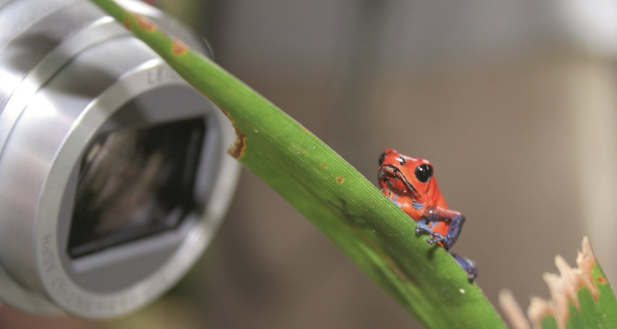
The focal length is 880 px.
Is the spot at pixel (289, 138) or is the spot at pixel (51, 149) the farther one from the camera? Answer in a sentence. The spot at pixel (51, 149) is further.
What is the depth value of the red frog at (422, 201)? Round it. Tell me briefly. 4 inches.
the depth at the spot at pixel (5, 169)? Round it. Tell me briefly. About 5 inches.
How far away from the viewer does the spot at pixel (139, 221) sit? Round it. Tell me briefly. Close to 6 inches.
